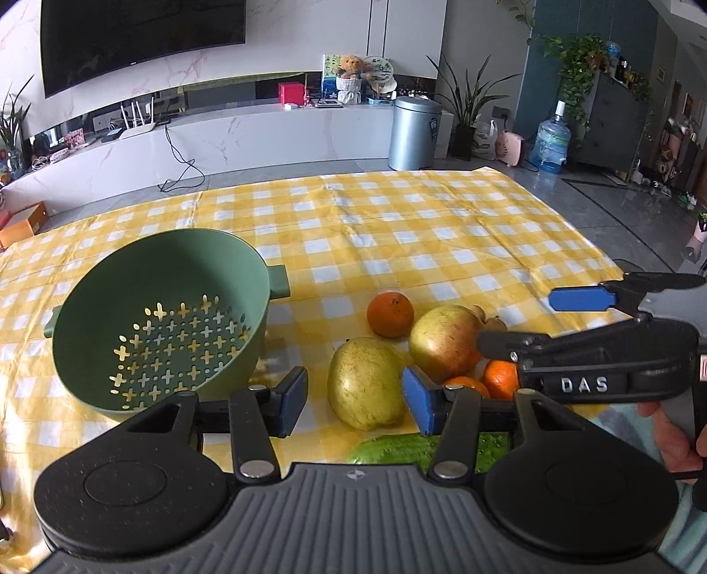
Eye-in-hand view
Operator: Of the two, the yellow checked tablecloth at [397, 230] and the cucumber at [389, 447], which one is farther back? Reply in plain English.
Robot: When the yellow checked tablecloth at [397, 230] and the cucumber at [389, 447] are compared by camera distance, the farther is the yellow checked tablecloth.
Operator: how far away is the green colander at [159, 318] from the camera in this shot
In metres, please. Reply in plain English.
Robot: The camera's distance to the green colander at [159, 318] comes out to 0.308 metres.
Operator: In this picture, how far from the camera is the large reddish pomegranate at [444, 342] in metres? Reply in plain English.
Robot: The large reddish pomegranate at [444, 342] has a depth from the camera of 0.253 metres.
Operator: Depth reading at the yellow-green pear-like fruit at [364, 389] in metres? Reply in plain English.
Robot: The distance between the lens and the yellow-green pear-like fruit at [364, 389] is 0.215 metres.
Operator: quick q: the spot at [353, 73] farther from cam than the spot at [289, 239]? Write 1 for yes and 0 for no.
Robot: 1
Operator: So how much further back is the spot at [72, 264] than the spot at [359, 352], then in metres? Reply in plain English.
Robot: From the viewpoint, the spot at [72, 264] is farther than the spot at [359, 352] by approximately 0.139 metres.
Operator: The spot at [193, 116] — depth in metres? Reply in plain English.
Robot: The depth of the spot at [193, 116] is 1.437 metres.
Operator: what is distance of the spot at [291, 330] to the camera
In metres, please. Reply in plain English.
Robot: The picture puts the spot at [291, 330] at a depth of 0.316 metres.
